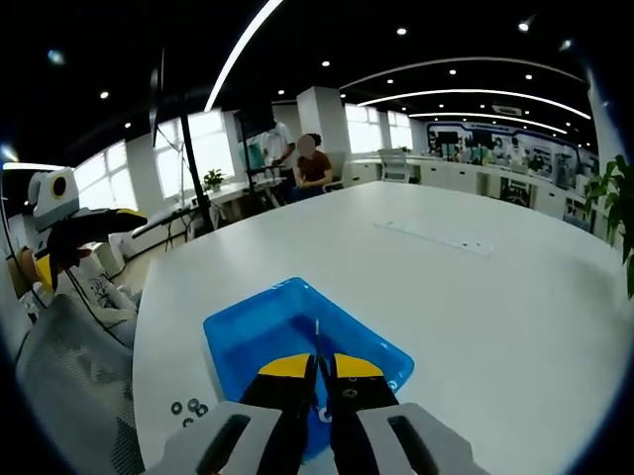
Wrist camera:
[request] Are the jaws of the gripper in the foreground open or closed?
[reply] Closed, or nearly so.
[request] Between the point located at (261,326) and the person located at (308,164), what's the distance? A rough figure will do. Reply in plain English.
[reply] The distance is about 2.2 m.
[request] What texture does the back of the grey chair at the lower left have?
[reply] A mesh texture.
[request] What's the depth to the point located at (261,326)? A rough figure will do. Reply in plain English.
[reply] 0.2 m, roughly.
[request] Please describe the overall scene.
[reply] A blue tray rests on a large white table, with several small rings lying on the table beside it and a black gripper with yellow parts positioned above it. Behind the table is an office with a dark ceiling, bright strip lights, windows and desks. A seated person is visible in the background, and part of another robotic device is at the left.
